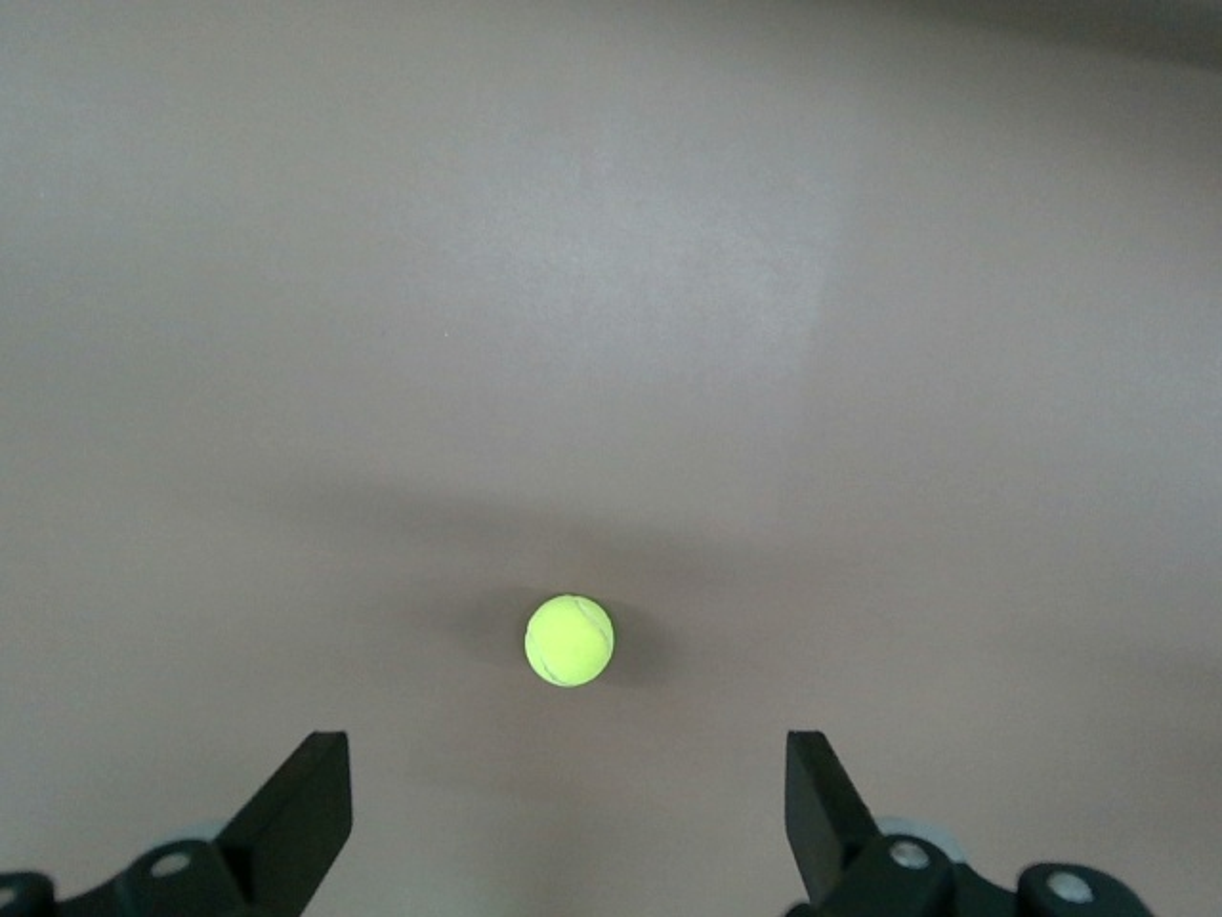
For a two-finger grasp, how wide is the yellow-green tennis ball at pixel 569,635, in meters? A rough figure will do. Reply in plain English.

The width of the yellow-green tennis ball at pixel 569,635 is 0.06m.

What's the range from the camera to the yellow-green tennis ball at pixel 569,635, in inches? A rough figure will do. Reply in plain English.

Relative to the camera, the yellow-green tennis ball at pixel 569,635 sits at a depth of 21in.

